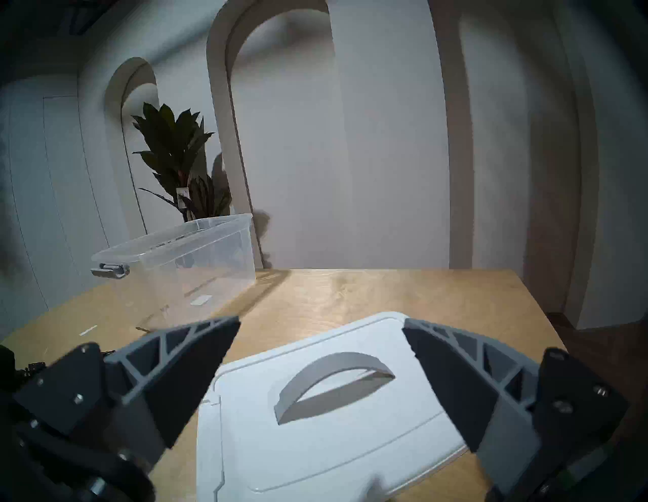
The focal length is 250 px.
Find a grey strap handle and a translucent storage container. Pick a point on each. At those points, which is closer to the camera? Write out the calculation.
Grey strap handle: pixel (329, 365), depth ≈ 22.7 cm
Translucent storage container: pixel (174, 276), depth ≈ 37.6 cm
Depths: 22.7 < 37.6
Answer: grey strap handle
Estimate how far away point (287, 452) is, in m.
0.19
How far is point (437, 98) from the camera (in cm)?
106.0
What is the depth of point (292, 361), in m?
0.30
